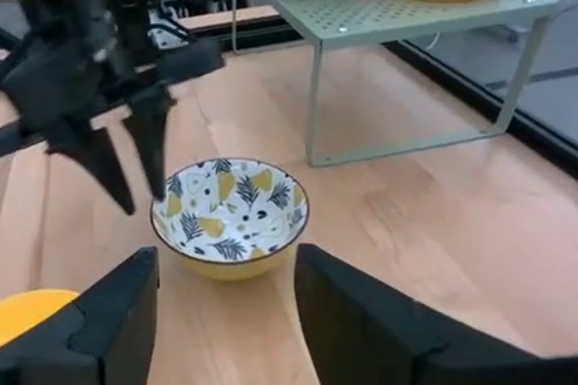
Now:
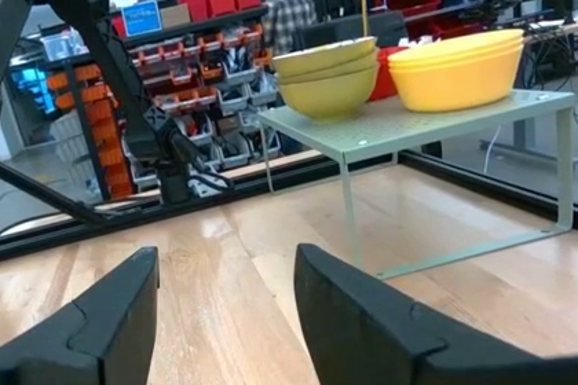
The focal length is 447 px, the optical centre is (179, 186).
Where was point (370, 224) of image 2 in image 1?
[327, 103]
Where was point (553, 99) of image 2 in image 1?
[538, 5]
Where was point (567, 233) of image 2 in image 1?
[501, 135]
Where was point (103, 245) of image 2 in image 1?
hidden
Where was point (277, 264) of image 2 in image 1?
[233, 135]
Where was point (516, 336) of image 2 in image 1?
[433, 232]
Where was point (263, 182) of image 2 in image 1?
[227, 38]
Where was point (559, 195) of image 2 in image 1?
[506, 99]
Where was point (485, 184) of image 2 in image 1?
[444, 75]
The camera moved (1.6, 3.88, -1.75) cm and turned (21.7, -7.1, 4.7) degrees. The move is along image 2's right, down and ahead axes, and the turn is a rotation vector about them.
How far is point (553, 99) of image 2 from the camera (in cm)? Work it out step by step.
Same point in image 1: (538, 5)
Lens distortion: too large to triangulate
Depth by eye ~ 39.6 cm
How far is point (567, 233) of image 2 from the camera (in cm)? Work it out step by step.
Same point in image 1: (501, 135)
Lens distortion: too large to triangulate
Depth by eye ~ 43.0 cm
